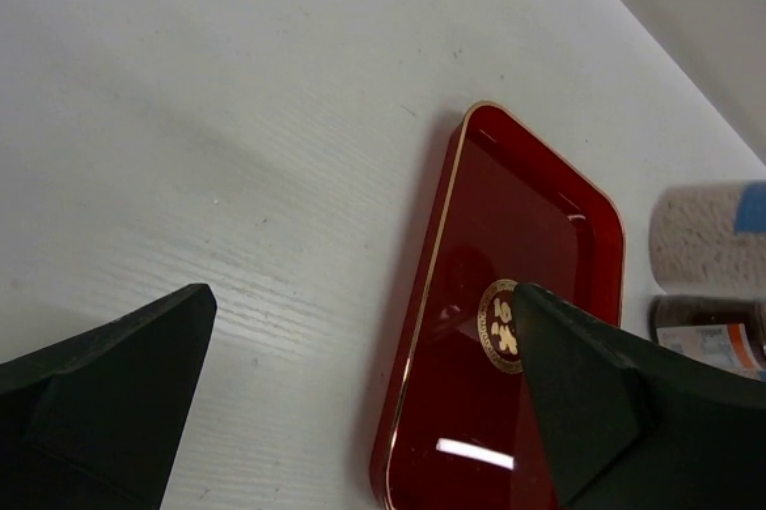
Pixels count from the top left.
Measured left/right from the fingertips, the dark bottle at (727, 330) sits 25.6 cm to the right.
